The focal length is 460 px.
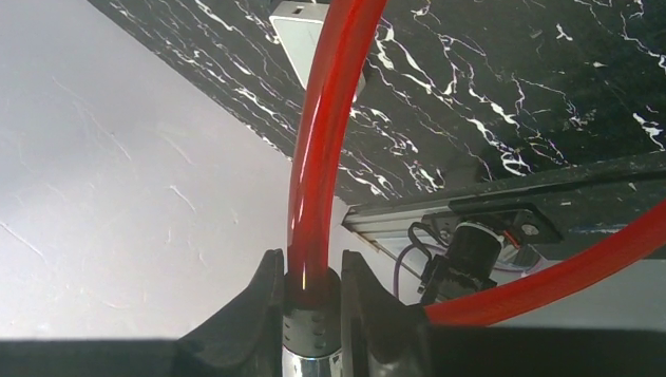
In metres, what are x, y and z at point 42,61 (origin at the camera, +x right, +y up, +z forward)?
(-0.430, 0.188, 0.670)

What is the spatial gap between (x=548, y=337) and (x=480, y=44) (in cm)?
36.6

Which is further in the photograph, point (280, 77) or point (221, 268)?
point (221, 268)

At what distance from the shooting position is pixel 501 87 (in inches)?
15.34

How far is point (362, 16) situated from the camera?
108 millimetres

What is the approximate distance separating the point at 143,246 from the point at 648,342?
0.75 metres

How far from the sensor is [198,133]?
2.518 ft

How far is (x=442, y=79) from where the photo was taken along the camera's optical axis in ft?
1.37

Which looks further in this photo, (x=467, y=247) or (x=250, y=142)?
(x=250, y=142)

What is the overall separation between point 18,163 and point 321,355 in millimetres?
676

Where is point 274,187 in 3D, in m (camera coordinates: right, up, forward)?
(-0.104, 0.002, 0.821)

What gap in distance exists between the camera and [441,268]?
0.55m

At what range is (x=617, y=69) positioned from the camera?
320 mm

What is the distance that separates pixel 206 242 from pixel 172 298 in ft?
0.34

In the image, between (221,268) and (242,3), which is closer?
(242,3)

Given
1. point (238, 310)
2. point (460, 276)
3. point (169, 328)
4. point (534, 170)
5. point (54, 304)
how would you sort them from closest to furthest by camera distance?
point (238, 310) < point (534, 170) < point (460, 276) < point (54, 304) < point (169, 328)

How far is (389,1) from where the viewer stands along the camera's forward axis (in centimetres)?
37.4

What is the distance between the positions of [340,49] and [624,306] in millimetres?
642

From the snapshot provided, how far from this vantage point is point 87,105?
0.69 m

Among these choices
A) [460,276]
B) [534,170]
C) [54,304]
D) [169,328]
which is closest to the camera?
[534,170]

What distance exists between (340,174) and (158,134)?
0.30 m

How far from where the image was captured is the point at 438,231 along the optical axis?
26.72 inches

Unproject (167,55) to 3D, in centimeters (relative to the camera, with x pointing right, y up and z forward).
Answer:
(-24.1, 19.3, 66.3)
